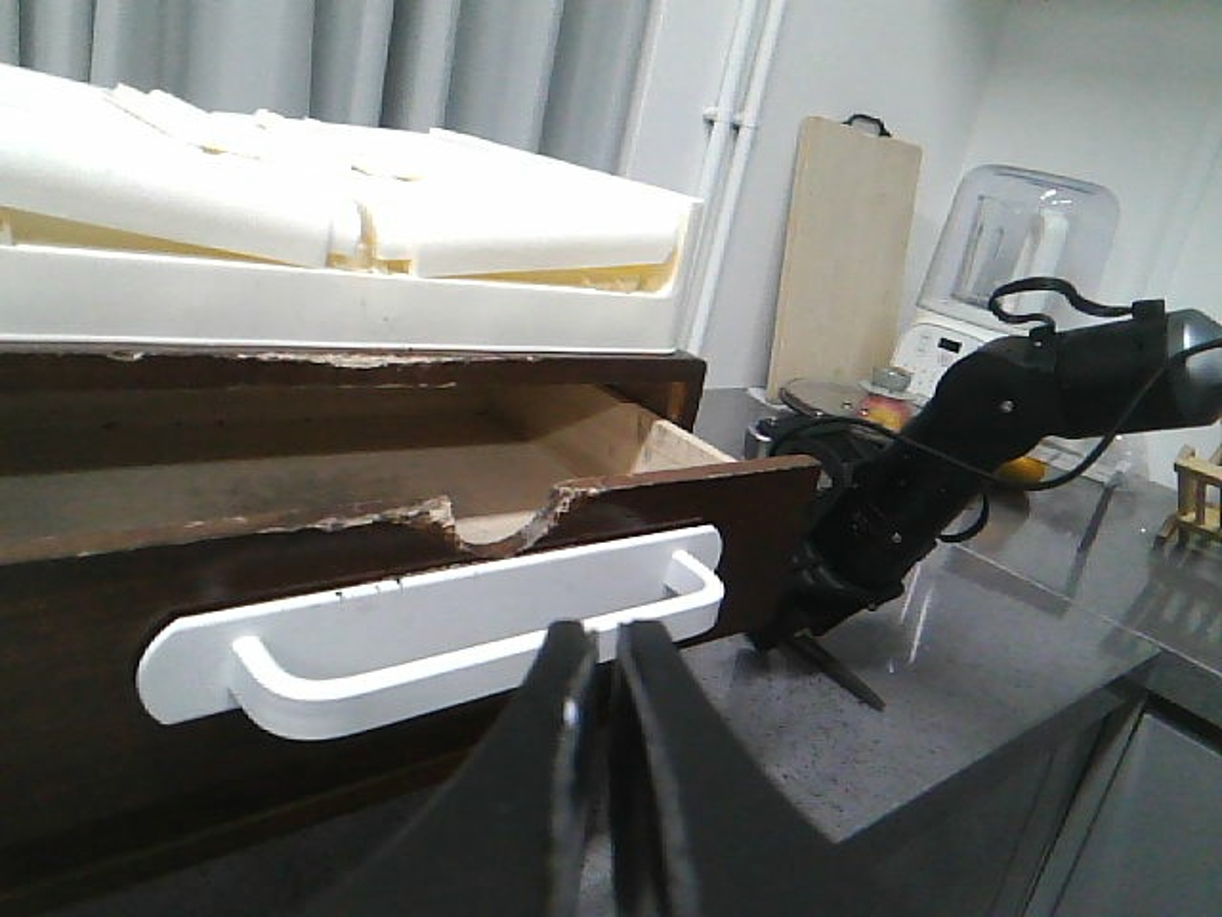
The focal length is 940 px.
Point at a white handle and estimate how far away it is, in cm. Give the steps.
Position in the image: (337, 663)
Edge pixels: (142, 698), (722, 593)
Size in pixels = √((722 − 142)² + (698 − 593)²) = 589 px
Actual size ≈ 18.2 cm
Distance = focal length × actual size / size in pixels = 940 × 18.2 / 589 = 29.0 cm
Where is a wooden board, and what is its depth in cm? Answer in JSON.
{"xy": [854, 176], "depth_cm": 133.9}
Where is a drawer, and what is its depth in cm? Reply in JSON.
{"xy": [172, 491], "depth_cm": 39.7}
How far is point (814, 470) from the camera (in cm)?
39.8
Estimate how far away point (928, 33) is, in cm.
140.1
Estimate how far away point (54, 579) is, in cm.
21.7
